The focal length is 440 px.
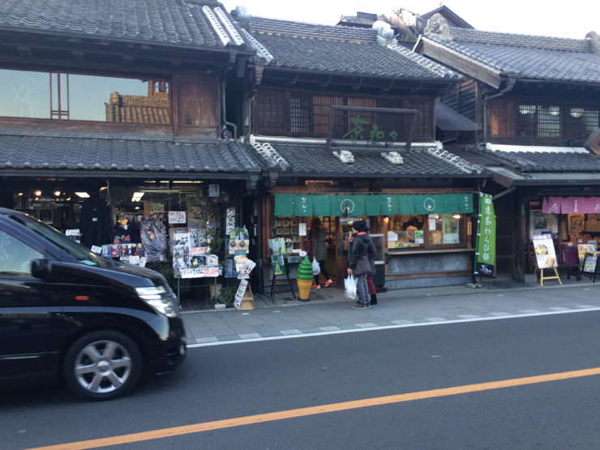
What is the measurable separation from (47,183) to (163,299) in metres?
6.62

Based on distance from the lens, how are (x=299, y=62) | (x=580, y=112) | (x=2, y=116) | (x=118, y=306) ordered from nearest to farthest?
(x=118, y=306) < (x=2, y=116) < (x=299, y=62) < (x=580, y=112)

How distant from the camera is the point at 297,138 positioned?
12727mm

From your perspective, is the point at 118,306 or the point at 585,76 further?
the point at 585,76

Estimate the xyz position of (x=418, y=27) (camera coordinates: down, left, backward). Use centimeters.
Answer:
(-969, -584, -2159)

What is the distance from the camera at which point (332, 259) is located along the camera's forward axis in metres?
14.9

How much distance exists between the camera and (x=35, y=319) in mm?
4523

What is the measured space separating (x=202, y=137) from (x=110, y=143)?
2.22 metres

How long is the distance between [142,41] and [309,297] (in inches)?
285

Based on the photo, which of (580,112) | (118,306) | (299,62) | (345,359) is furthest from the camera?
(580,112)

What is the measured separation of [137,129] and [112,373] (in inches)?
298

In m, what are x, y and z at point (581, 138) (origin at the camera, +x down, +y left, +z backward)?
(-2.93, -9.52, -14.83)

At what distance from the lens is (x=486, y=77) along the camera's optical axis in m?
14.0

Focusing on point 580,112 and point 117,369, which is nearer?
point 117,369

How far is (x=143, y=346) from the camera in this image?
16.3 ft

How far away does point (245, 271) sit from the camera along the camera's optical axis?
10172mm

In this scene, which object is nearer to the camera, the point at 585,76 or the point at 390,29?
the point at 585,76

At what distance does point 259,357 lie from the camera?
641cm

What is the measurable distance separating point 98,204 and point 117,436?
23.8 ft

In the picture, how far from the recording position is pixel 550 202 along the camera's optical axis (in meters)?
13.3

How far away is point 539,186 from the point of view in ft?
41.9

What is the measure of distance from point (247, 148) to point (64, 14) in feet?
18.0

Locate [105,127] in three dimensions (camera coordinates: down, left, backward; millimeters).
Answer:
(-2359, 4728, -10641)
